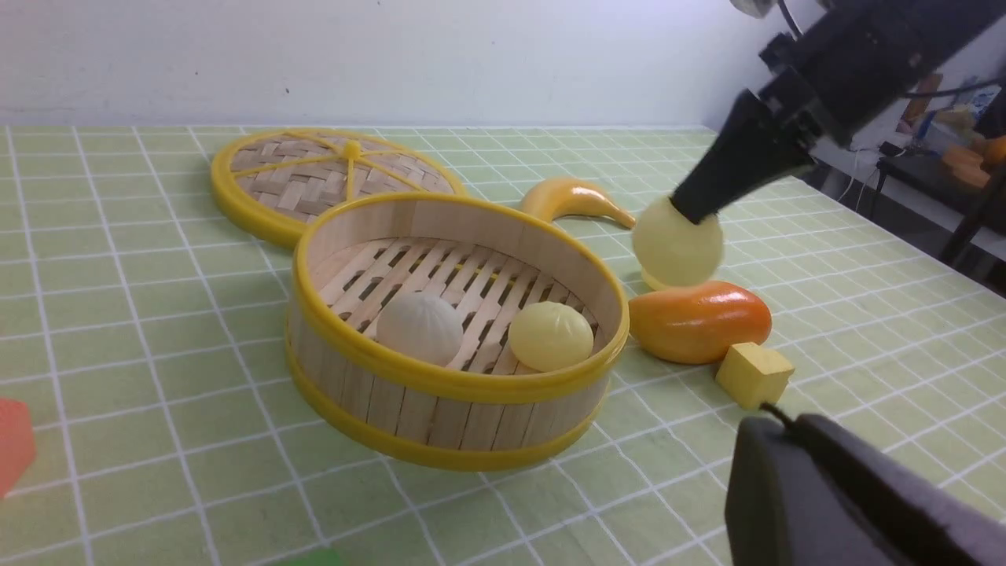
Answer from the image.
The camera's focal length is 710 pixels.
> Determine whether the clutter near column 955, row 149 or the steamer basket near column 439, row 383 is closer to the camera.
the steamer basket
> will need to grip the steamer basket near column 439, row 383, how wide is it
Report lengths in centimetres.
19.8 centimetres
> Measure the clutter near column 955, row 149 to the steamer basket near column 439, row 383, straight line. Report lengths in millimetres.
1284 millimetres
